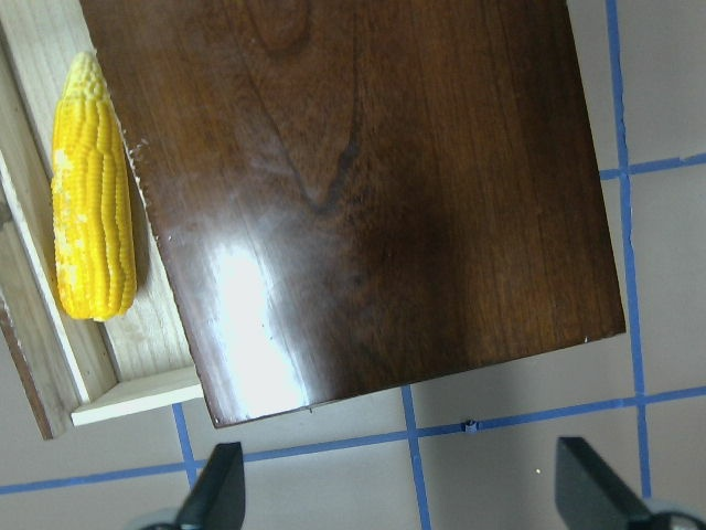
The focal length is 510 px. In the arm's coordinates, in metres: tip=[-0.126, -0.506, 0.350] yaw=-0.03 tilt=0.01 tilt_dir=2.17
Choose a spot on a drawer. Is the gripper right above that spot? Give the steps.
Drawer: pixel (86, 370)
Where the gripper would land: (379, 336)
Error right in the picture ≈ -0.220 m
Error up in the picture ≈ -0.039 m
Picture right, in the arm's axes = (cos(yaw), sin(yaw)) = (cos(-0.03), sin(-0.03)) = (1.000, -0.030)
Picture up, in the arm's axes = (-sin(yaw), cos(yaw)) = (0.030, 1.000)
Move = error right × picture right + error up × picture up = -0.220 × (1.000, -0.030) + (-0.039) × (0.030, 1.000) = (-0.221, -0.032) m
New position = tip + move = (-0.126, -0.506) + (-0.221, -0.032) = (-0.347, -0.538) m
Distance to move = √((-0.221)² + (-0.032)²) = 0.223 m
Lined up (within 0.02 m)? 0.223 ≥ 0.02, so no
